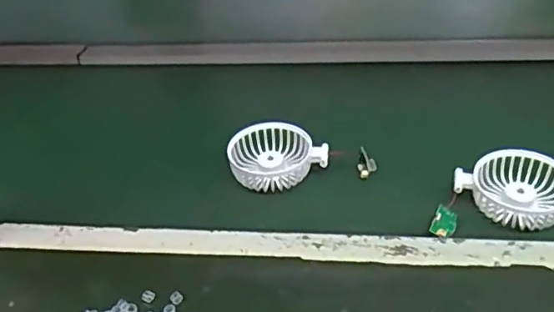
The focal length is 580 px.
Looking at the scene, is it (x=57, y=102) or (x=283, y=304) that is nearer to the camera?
(x=283, y=304)

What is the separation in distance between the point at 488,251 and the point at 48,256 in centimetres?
38.5

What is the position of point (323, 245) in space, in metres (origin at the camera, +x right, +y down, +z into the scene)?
(0.041, 0.080, 0.518)

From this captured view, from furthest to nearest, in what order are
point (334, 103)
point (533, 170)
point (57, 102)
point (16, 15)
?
point (16, 15), point (334, 103), point (57, 102), point (533, 170)

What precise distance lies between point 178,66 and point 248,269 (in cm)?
48.3

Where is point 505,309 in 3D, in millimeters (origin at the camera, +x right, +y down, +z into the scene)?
(174, 118, 441)

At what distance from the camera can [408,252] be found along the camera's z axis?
1.659 feet

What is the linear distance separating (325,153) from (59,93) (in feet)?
1.472

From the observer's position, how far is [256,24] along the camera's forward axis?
1278mm

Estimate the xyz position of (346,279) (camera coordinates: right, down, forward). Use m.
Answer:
(0.057, 0.101, 0.477)

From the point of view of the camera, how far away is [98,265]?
1.647ft

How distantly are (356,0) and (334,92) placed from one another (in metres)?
0.381

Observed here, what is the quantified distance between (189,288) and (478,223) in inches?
11.02

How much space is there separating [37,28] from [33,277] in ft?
2.763

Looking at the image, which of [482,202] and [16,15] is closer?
[482,202]

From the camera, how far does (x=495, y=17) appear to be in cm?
119.6

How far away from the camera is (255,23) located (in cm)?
127.5

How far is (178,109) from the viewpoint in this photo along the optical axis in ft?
3.002

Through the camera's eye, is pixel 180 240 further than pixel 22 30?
No

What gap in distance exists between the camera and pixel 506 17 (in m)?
1.191

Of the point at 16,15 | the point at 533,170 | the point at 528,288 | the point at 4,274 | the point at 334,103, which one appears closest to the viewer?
the point at 528,288

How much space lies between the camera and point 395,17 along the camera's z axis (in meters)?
1.255

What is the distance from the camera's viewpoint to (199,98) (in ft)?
3.000
